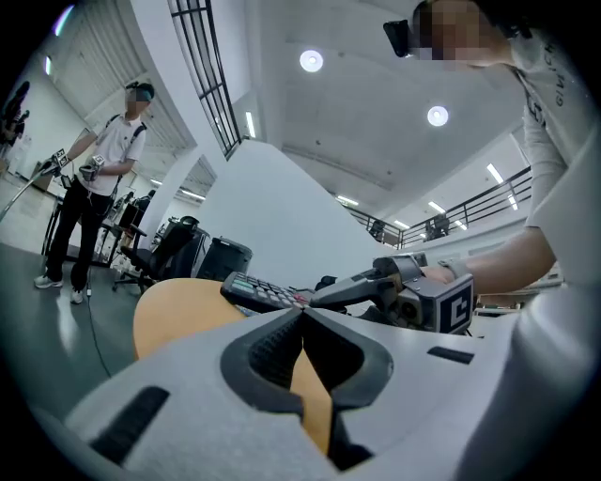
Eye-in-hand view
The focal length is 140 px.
Question: Next, the distance between the surface at (x=188, y=253) and the surface at (x=380, y=209). Tell me briefly.
Answer: approx 7.11 m

Question: Camera-wise, the surface at (x=188, y=253) or the surface at (x=251, y=267), which is closer? Tell me briefly.
Answer: Looks like the surface at (x=188, y=253).

Question: How far is the surface at (x=251, y=267) located from the surface at (x=231, y=151)? Tell me briefly.
Answer: That's roughly 2.83 m.

Question: What distance is the surface at (x=380, y=209) from the camera at? Tell me briefly.
Answer: About 6.10 m.

Question: What depth does the camera see the surface at (x=301, y=109) at? Tell me briefly.
Answer: The depth is 3.45 m.

